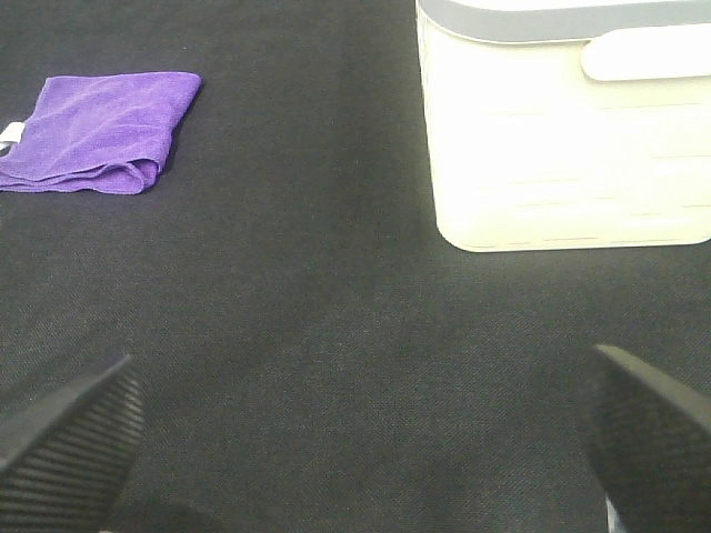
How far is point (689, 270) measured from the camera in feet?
1.310

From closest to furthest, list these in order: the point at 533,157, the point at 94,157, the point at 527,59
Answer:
the point at 527,59 < the point at 533,157 < the point at 94,157

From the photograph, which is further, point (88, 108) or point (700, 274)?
point (88, 108)

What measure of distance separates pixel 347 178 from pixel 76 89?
0.327 metres

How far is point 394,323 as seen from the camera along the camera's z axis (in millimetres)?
392

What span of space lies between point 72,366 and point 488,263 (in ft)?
1.001

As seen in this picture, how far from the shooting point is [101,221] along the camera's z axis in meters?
0.480

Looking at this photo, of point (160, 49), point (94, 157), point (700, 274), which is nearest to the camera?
point (700, 274)

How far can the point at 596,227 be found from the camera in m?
0.390

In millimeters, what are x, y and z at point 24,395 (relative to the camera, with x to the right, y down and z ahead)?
(-222, 100, 377)

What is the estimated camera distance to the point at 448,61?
0.292 metres

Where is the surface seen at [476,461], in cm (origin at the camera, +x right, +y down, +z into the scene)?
(7.0, 12.5, 32.8)

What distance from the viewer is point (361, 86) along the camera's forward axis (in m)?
0.580

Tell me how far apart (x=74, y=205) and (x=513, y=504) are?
1.384ft

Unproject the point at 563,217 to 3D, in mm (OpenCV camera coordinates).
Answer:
(142, -21, 381)

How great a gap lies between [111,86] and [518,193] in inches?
17.69

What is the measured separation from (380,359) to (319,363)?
0.136 feet

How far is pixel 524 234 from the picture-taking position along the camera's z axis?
0.400 meters

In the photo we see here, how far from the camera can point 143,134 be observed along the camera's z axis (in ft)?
1.725

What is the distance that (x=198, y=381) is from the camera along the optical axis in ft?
1.232

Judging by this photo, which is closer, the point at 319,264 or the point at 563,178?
the point at 563,178

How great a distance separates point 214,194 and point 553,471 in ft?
1.116

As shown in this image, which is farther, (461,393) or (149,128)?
(149,128)
